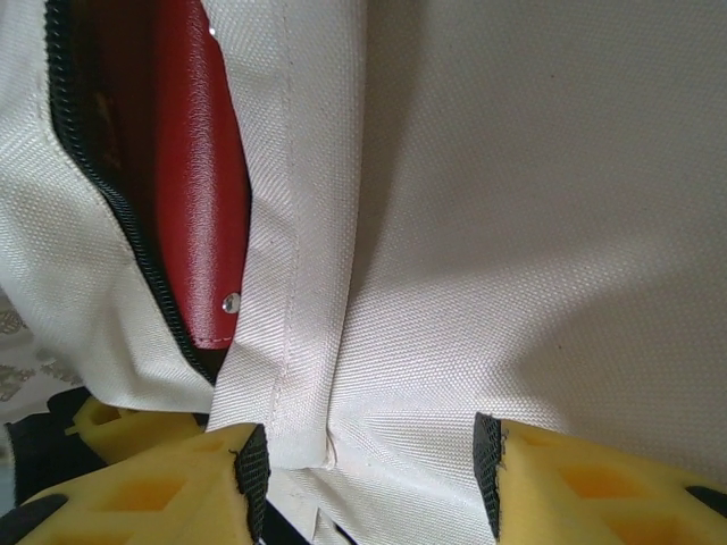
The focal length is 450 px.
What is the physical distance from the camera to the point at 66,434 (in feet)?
0.55

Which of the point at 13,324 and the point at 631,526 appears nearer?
the point at 631,526

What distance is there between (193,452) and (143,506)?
1.1cm

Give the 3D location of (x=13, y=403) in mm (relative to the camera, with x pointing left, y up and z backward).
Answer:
(442, -164, -548)

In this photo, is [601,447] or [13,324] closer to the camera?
[601,447]

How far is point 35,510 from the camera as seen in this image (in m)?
0.06

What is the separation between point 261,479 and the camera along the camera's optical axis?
0.09m

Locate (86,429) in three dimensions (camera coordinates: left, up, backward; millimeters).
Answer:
(109, -61, -171)

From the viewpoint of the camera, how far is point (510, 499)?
0.246 feet

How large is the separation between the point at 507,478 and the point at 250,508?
0.155ft

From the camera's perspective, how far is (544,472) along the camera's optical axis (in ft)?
0.22

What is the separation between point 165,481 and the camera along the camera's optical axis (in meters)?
0.07

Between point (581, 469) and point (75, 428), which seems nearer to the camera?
point (581, 469)

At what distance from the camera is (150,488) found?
0.07 m

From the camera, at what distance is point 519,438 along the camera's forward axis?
0.258 ft

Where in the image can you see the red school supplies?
(199, 193)
